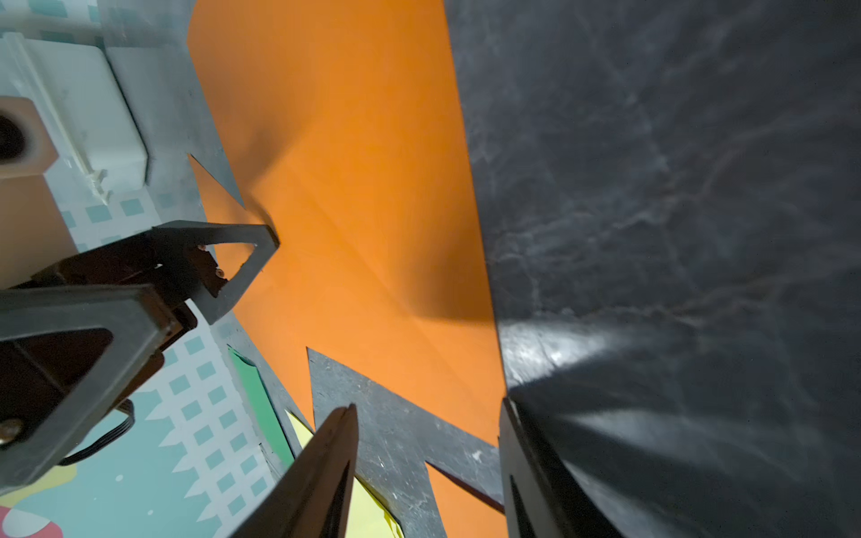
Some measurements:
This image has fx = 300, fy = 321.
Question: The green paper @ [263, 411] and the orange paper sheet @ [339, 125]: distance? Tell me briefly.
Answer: Looks like 0.509 m.

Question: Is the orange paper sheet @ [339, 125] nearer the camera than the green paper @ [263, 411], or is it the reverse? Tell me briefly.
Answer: The orange paper sheet.

